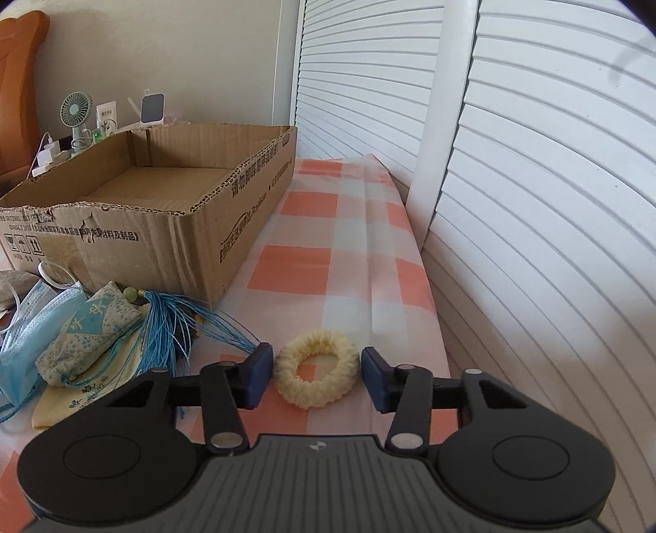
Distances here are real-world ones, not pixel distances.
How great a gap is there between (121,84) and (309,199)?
2.901 feet

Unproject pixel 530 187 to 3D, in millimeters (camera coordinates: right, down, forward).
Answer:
(168, -76, 191)

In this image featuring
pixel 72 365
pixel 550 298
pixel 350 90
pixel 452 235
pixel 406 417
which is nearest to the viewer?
pixel 406 417

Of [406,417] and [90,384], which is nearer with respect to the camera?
[406,417]

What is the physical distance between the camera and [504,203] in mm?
222

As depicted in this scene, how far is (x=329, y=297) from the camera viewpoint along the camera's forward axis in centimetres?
21.0

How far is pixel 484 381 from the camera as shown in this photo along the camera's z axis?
3.27 inches

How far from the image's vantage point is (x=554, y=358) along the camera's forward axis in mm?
188

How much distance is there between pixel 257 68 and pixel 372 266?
908 millimetres

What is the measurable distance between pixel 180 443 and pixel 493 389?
86mm

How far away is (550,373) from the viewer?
0.628 ft

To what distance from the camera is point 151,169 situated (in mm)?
364

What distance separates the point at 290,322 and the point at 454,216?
8.18 inches

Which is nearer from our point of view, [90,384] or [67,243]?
[90,384]

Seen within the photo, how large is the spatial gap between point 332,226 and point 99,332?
21.4cm

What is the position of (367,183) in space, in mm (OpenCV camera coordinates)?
(62, -128, 375)

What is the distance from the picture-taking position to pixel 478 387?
0.259ft

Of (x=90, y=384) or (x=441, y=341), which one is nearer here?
(x=90, y=384)

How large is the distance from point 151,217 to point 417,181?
29.1cm

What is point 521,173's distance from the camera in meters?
0.20

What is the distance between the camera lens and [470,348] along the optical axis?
0.29 m

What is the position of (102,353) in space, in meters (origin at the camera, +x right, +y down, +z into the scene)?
(-0.122, 0.040, 0.138)

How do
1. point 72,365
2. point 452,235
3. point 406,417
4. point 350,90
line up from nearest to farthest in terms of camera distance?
point 406,417
point 72,365
point 452,235
point 350,90
